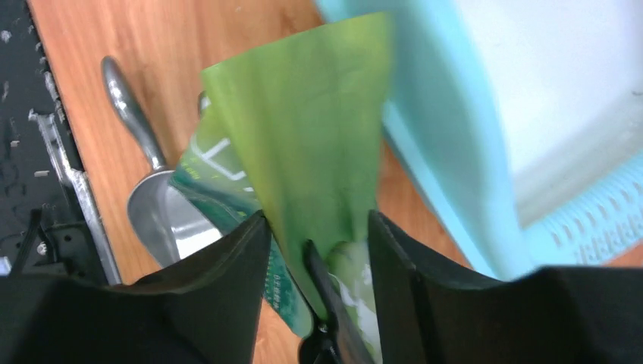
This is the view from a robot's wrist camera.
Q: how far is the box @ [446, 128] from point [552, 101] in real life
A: It's about 256mm.
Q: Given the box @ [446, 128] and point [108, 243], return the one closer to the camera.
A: The box @ [446, 128] is closer.
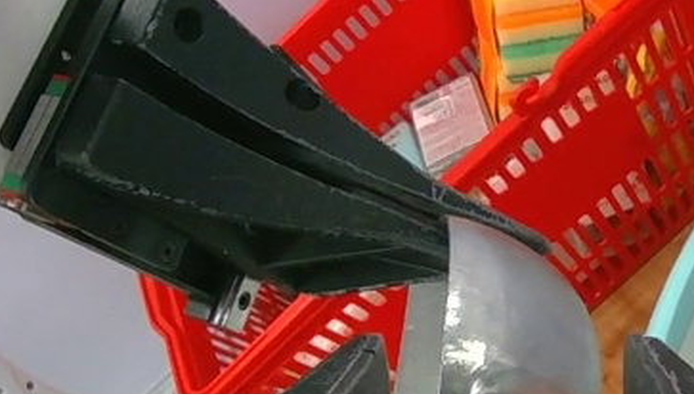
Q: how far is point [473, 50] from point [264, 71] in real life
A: It's about 624mm.
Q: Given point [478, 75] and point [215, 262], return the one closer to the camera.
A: Point [215, 262] is closer.
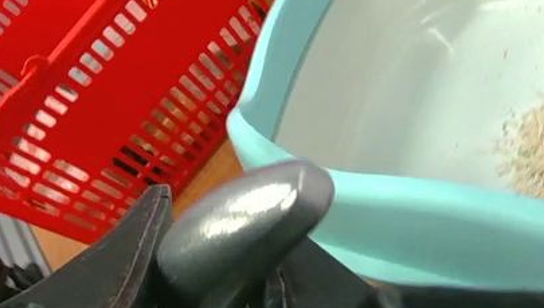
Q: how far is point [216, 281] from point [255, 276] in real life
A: It's about 6mm.
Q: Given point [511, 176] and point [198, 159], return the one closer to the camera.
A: Point [511, 176] is closer.
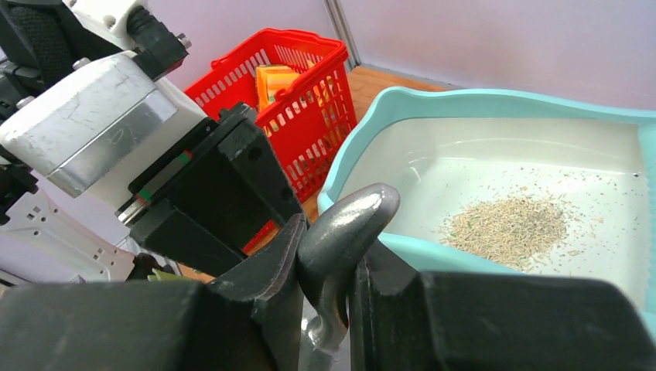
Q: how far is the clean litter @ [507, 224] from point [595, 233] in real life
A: It's about 106mm.
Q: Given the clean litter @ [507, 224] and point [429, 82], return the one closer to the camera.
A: The clean litter @ [507, 224] is closer.
